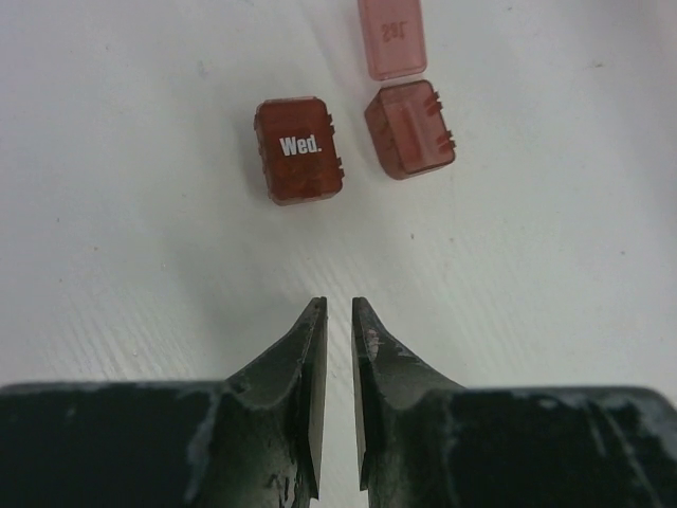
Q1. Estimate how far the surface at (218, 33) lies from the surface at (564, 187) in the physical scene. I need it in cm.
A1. approximately 18.7 cm

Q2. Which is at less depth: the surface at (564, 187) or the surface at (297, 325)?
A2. the surface at (297, 325)

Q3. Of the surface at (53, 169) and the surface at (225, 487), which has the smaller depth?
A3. the surface at (225, 487)

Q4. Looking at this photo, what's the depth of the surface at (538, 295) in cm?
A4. approximately 20.8 cm

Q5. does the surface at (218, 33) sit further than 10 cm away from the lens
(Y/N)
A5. Y

